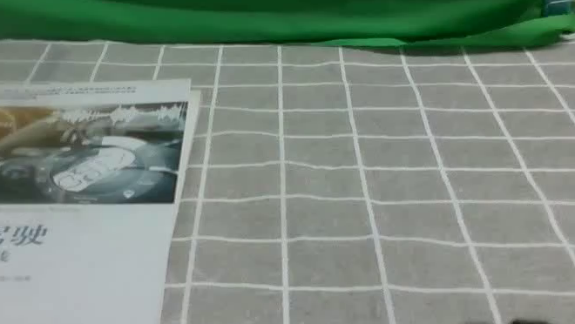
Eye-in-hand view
How far away from the viewer does the spot at pixel (530, 72) sit?
62.3 cm

Along the camera's viewing axis, how much farther is the spot at pixel (172, 78) than the spot at pixel (269, 268)?
18.4 cm

Depth to the spot at pixel (373, 181), please.
47.9 cm

Which lies at a shorter distance from the camera: the spot at pixel (329, 72) or the spot at pixel (140, 131)?
the spot at pixel (140, 131)

